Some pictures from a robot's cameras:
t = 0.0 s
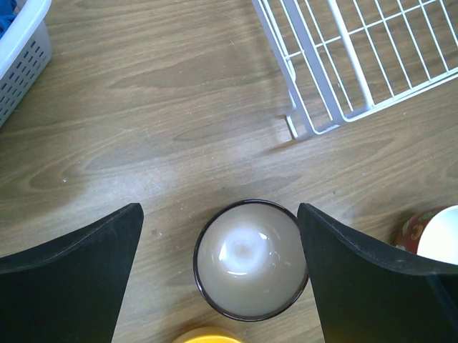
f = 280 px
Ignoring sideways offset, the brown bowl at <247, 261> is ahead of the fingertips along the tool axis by 1.8 inches.
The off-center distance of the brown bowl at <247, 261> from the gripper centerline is 1.0 inches right.
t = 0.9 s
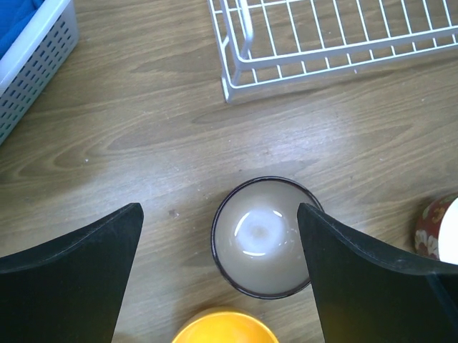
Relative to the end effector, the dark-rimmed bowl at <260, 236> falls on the right.
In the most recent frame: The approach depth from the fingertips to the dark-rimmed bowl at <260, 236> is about 2.7 inches.
